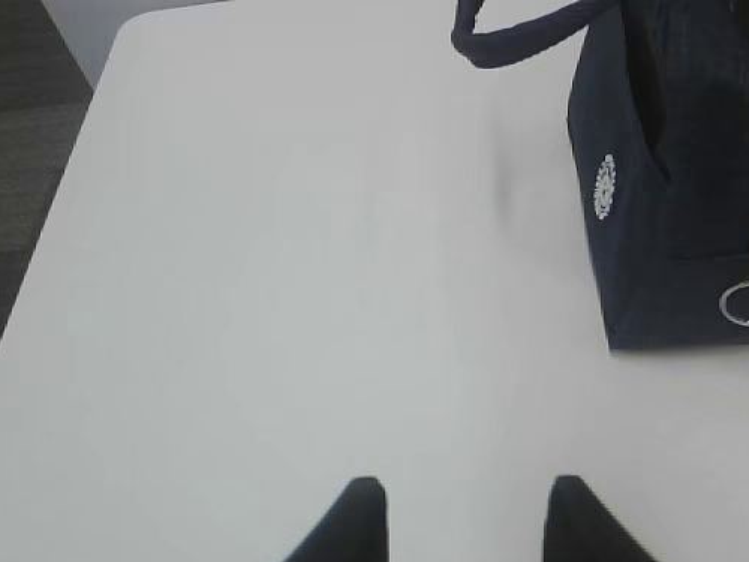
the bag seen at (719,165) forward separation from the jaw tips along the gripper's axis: 17.6 cm.
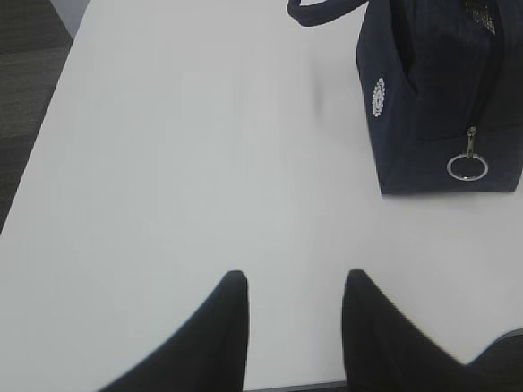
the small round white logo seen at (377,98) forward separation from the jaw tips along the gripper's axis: 26.5 cm.
